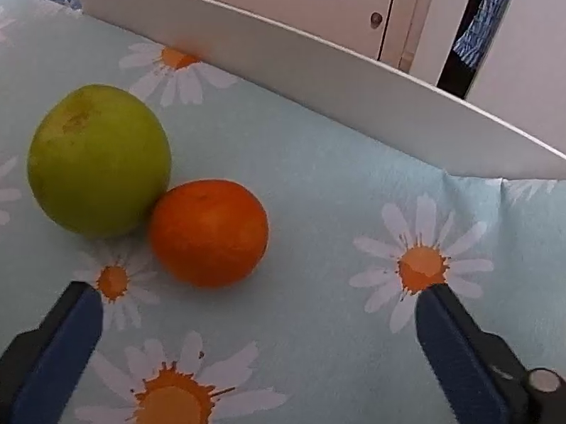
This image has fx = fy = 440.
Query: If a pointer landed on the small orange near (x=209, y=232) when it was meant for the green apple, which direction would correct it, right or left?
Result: Left
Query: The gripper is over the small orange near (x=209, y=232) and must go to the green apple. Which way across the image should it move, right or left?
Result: Left
